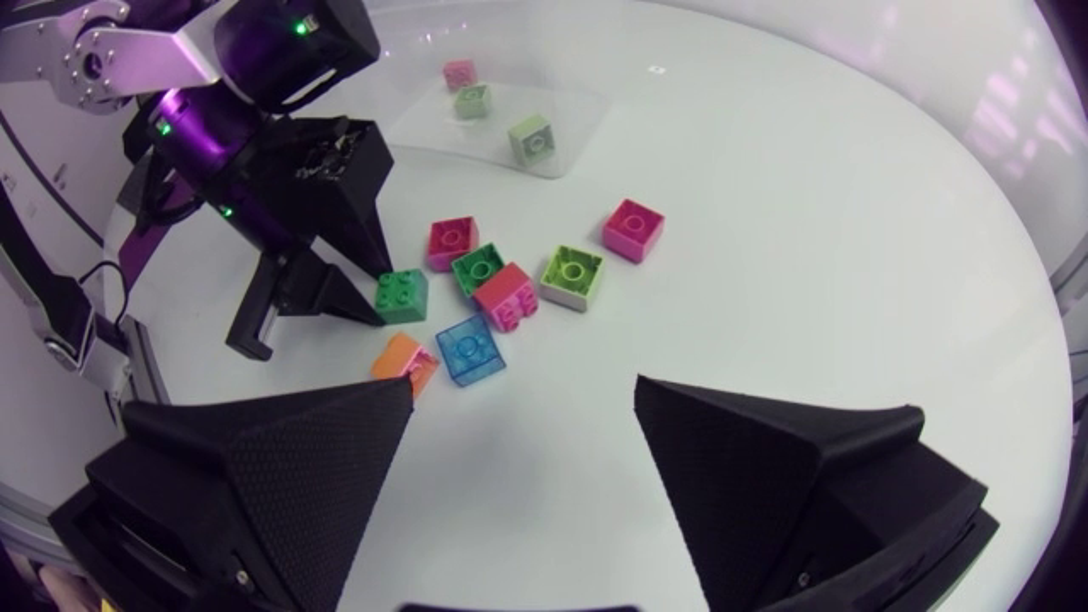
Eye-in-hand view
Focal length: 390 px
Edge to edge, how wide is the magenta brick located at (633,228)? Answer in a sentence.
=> For the magenta brick located at (633,228), the width is 3.5 centimeters.
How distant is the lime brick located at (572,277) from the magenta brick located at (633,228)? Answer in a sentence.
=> The vector from the magenta brick located at (633,228) to the lime brick located at (572,277) has a length of 5.7 centimeters.
